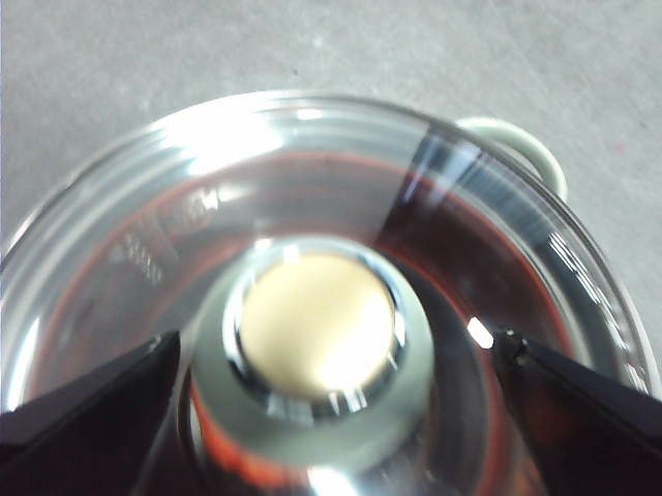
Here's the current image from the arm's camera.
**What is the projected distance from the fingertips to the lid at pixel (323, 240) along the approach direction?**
1.3 cm in the pointing direction.

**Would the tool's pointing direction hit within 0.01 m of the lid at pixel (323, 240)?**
no

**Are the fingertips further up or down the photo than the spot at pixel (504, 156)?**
In the photo, the fingertips appear further down.

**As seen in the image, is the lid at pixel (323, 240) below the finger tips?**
No.

